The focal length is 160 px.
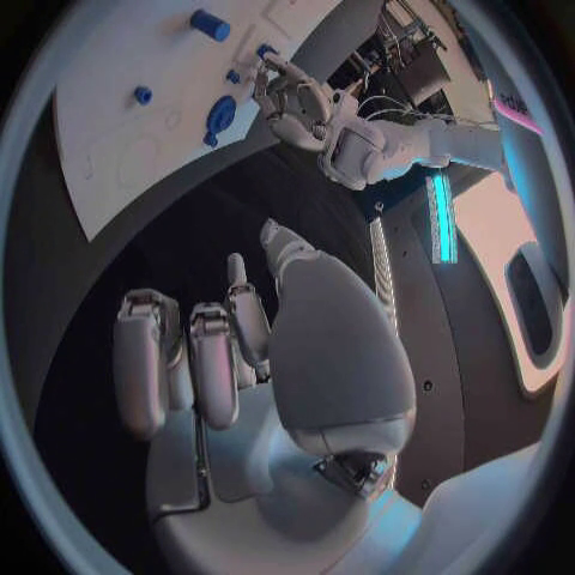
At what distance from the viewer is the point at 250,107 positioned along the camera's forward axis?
0.269 meters

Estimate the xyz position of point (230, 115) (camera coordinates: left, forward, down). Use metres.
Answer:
(0.091, 0.212, -0.240)

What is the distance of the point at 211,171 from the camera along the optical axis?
0.368 meters

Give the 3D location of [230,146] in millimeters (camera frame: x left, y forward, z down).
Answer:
(138, 355, -300)

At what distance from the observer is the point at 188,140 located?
19.7 centimetres

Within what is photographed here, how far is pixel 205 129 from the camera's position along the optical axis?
21.1 cm

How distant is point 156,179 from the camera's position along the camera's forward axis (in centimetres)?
18.9

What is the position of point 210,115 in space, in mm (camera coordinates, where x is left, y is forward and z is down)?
(118, 191, -225)

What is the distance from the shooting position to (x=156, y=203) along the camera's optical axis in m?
0.241

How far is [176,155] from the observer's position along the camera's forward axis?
0.642ft

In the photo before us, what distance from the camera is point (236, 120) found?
26.9 centimetres

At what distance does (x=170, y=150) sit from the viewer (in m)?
0.176
